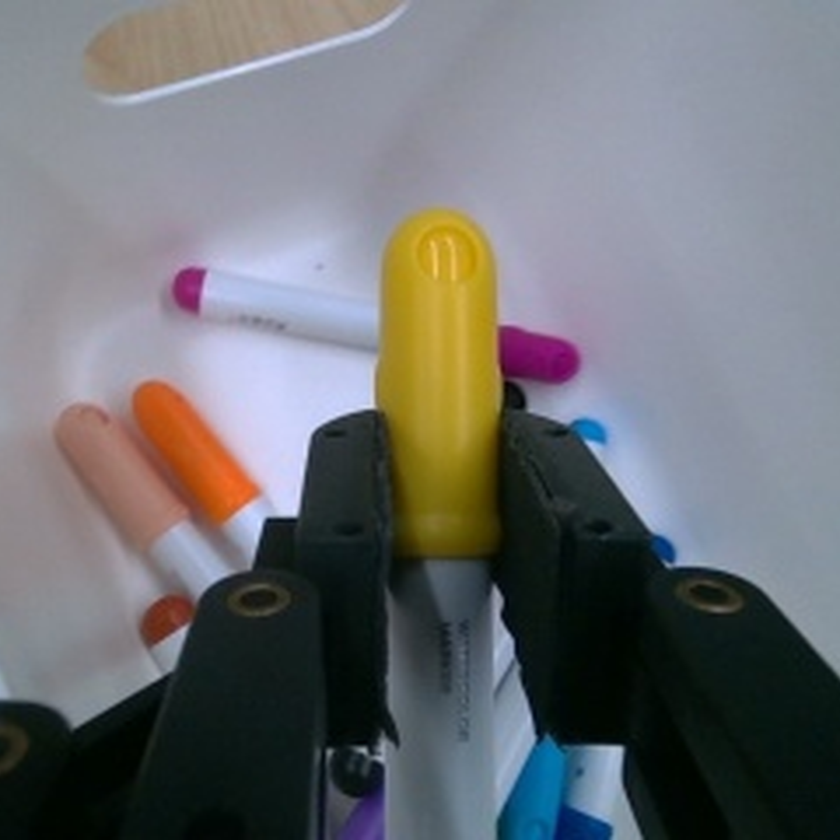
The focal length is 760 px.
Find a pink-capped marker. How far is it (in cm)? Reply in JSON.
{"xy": [145, 505], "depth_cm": 21.6}
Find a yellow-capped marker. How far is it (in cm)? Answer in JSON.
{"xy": [435, 309], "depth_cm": 11.4}
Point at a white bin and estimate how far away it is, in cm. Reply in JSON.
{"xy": [708, 162], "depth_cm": 19.0}
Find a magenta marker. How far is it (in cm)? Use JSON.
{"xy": [222, 295], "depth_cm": 23.7}
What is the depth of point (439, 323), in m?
0.113
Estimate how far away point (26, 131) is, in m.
0.161
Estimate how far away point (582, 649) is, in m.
0.074
